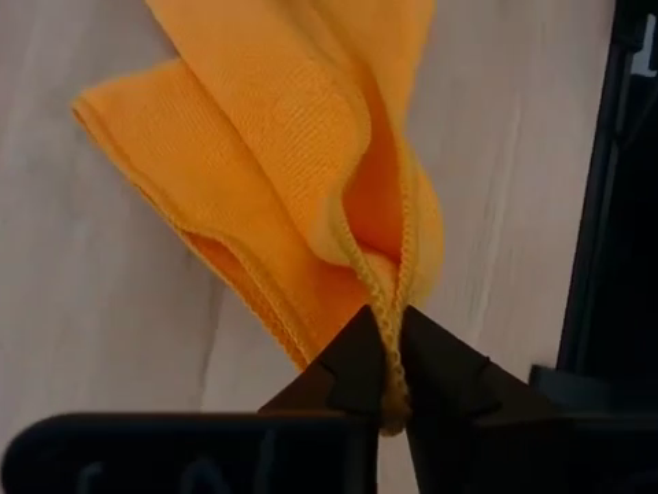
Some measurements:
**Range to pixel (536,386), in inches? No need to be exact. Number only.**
10

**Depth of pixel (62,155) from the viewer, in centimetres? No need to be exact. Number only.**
18

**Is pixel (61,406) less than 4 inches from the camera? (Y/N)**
N

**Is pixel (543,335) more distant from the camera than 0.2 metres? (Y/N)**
Y

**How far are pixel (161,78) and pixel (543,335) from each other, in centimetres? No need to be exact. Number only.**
24

